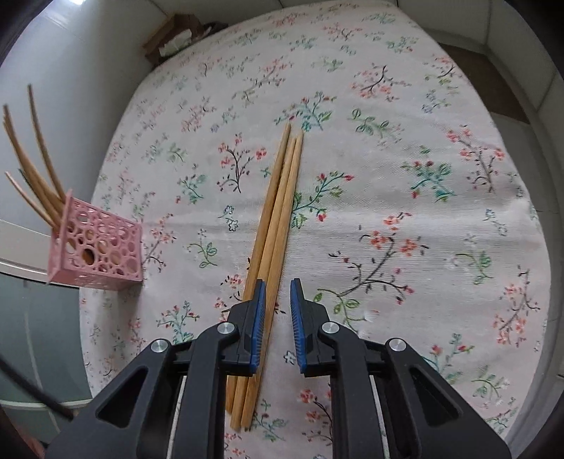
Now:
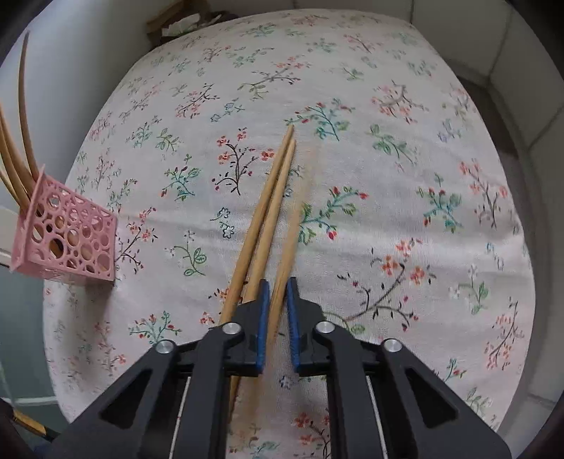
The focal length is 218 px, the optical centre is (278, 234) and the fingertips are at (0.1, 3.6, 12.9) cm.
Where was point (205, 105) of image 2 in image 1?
[205, 117]
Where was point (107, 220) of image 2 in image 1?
[132, 229]
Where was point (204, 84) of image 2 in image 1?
[202, 98]
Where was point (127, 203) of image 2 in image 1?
[148, 212]
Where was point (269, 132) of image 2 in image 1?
[261, 133]
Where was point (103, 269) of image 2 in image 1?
[131, 271]
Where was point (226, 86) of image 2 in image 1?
[222, 97]
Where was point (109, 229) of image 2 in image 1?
[135, 237]
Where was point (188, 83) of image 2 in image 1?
[188, 99]
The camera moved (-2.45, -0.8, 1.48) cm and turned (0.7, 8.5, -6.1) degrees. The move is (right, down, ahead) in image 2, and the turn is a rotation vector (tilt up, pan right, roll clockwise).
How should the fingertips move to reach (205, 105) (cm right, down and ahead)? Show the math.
Same point in image 1: (205, 117)
Lens distortion: too large to triangulate
Estimated depth ≈ 18.4 cm
Right of the camera ≈ -7.4 cm
Down from the camera ≈ -13.1 cm
Offset = (right, down, depth) − fingertips = (-7.4, -13.1, 18.4) − (0.1, 3.6, 12.9) = (-7.5, -16.7, 5.5) cm
If I closed now, would that point be between the fingertips? no
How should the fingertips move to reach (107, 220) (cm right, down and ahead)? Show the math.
Same point in image 1: (132, 229)
Lens distortion: too large to triangulate
Estimated depth ≈ 16.1 cm
Right of the camera ≈ -16.4 cm
Down from the camera ≈ -1.4 cm
Offset = (right, down, depth) − fingertips = (-16.4, -1.4, 16.1) − (0.1, 3.6, 12.9) = (-16.5, -5.0, 3.2) cm
If I closed now, would that point be between the fingertips? no
